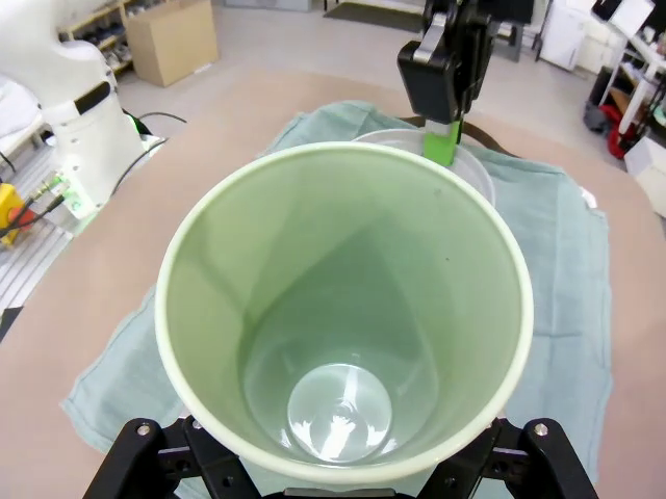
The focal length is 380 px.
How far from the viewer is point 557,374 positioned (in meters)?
0.235

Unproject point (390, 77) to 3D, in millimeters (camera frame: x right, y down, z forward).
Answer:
(342, -1179, 2259)

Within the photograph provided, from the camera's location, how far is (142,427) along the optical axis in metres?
0.087

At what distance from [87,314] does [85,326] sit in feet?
0.039

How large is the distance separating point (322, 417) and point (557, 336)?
196 millimetres

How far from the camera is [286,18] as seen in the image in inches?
117.94

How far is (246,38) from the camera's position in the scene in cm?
266.8

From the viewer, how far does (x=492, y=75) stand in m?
2.431

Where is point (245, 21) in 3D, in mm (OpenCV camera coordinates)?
(-868, -2207, 2968)

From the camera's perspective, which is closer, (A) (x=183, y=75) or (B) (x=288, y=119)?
(B) (x=288, y=119)

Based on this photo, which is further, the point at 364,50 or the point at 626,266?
the point at 364,50

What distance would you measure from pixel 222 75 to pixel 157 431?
8.603 ft

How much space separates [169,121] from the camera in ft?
6.362

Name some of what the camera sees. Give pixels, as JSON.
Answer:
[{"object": "cup", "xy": [349, 344]}]

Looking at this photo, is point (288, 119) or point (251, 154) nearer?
point (251, 154)

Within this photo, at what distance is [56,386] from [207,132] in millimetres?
313

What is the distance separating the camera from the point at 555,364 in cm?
24.1

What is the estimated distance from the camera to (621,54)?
189.0cm
